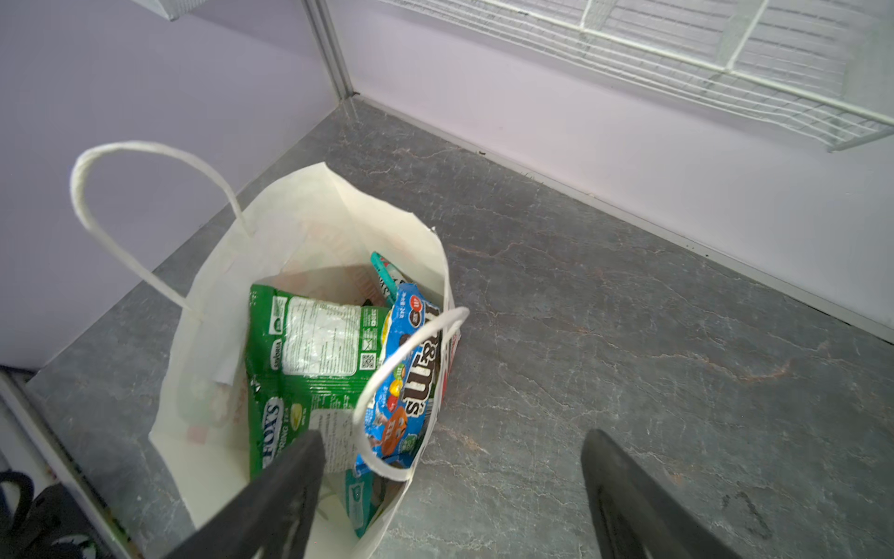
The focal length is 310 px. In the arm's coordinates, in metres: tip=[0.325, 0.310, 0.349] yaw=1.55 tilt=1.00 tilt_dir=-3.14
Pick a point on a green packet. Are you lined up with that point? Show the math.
Green packet: pixel (314, 342)
Where the gripper would land, going straight down: (461, 461)
Offset right in the image ~ -0.111 m
Offset up in the image ~ 0.075 m
Image right, in the arm's axes = (cos(yaw), sin(yaw)) = (cos(1.55), sin(1.55)) = (0.021, 1.000)
Image up, in the arm's axes = (-sin(yaw), cos(yaw)) = (-1.000, 0.021)
Move = offset right * image right + offset up * image up = -0.111 * (0.021, 1.000) + 0.075 * (-1.000, 0.021) = (-0.077, -0.109) m
Target = tip + move = (0.325, 0.310) + (-0.077, -0.109) = (0.248, 0.201) m
Length of the move = sqrt((-0.077)**2 + (-0.109)**2) = 0.133 m
Lined up (within 0.02 m)? 0.133 >= 0.02, so no
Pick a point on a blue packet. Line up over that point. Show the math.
Blue packet: pixel (398, 410)
Where the gripper would land, going straight down: (461, 461)
Offset right in the image ~ -0.043 m
Offset up in the image ~ 0.028 m
Image right, in the arm's axes = (cos(yaw), sin(yaw)) = (cos(1.55), sin(1.55)) = (0.021, 1.000)
Image up, in the arm's axes = (-sin(yaw), cos(yaw)) = (-1.000, 0.021)
Move = offset right * image right + offset up * image up = -0.043 * (0.021, 1.000) + 0.028 * (-1.000, 0.021) = (-0.029, -0.042) m
Target = tip + move = (0.325, 0.310) + (-0.029, -0.042) = (0.296, 0.268) m
Length of the move = sqrt((-0.029)**2 + (-0.042)**2) = 0.051 m
Already lined up (within 0.02 m)? 0.051 >= 0.02, so no
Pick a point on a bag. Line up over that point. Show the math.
Bag: pixel (305, 235)
Where the gripper would land, going straight down: (461, 461)
Offset right in the image ~ -0.132 m
Offset up in the image ~ 0.162 m
Image right, in the arm's axes = (cos(yaw), sin(yaw)) = (cos(1.55), sin(1.55)) = (0.021, 1.000)
Image up, in the arm's axes = (-sin(yaw), cos(yaw)) = (-1.000, 0.021)
Move = offset right * image right + offset up * image up = -0.132 * (0.021, 1.000) + 0.162 * (-1.000, 0.021) = (-0.165, -0.129) m
Target = tip + move = (0.325, 0.310) + (-0.165, -0.129) = (0.160, 0.181) m
Length of the move = sqrt((-0.165)**2 + (-0.129)**2) = 0.209 m
Already lined up (within 0.02 m)? 0.209 >= 0.02, so no
